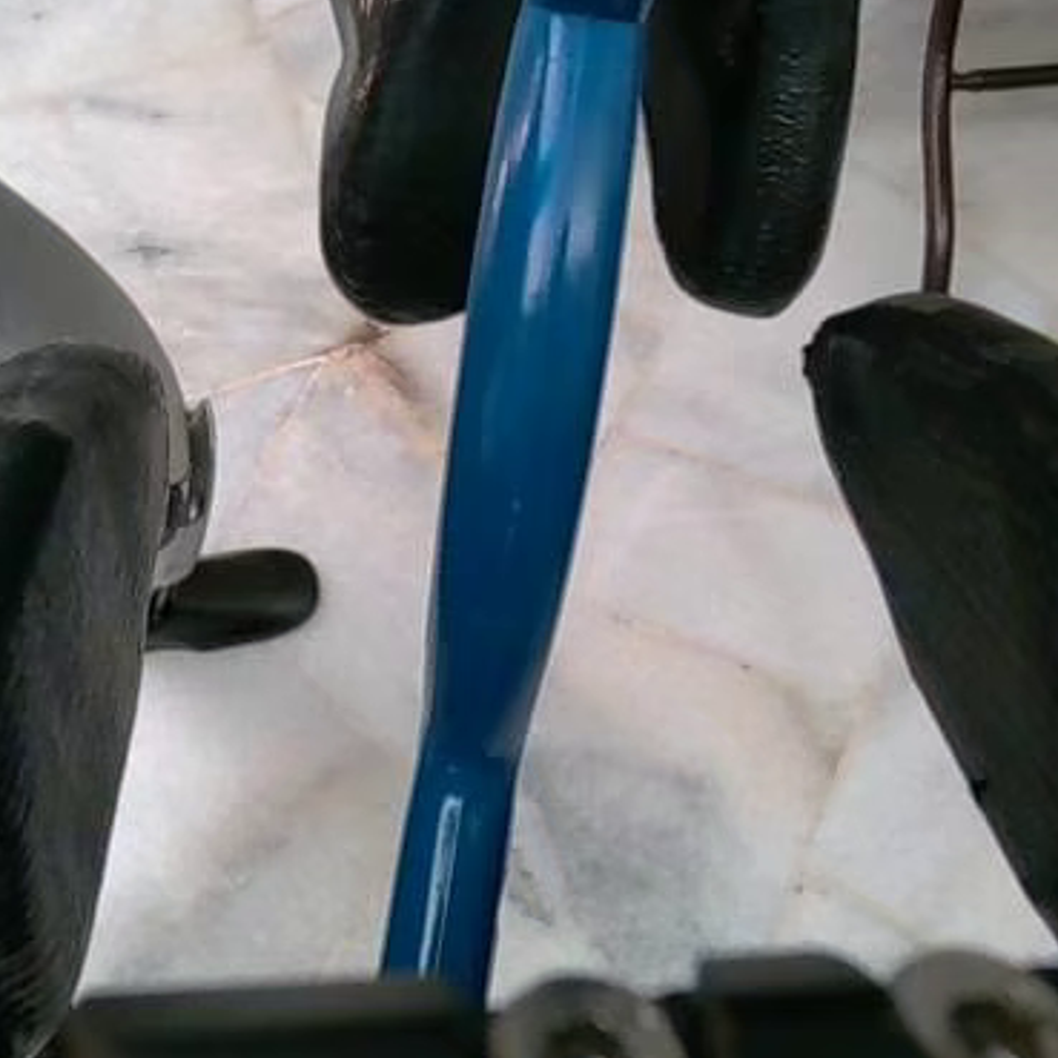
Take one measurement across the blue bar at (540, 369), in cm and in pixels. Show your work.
Physical size ≈ 1.0 cm
Edge pixels: (464, 359), (603, 378)
Size in the image = √((603 - 464)² + (378 - 359)²) = 140 px
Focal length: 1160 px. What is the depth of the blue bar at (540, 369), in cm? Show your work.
Depth = focal length · physical size / size in the image = 1160 · 1.0 / 140 = 8.3 cm
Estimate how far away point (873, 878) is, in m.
0.77
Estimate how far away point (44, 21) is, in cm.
111.4
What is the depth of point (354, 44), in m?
0.10
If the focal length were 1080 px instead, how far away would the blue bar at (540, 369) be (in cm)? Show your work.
Depth = focal length · physical size / size in the image = 1080 · 1.0 / 140 = 7.7 cm
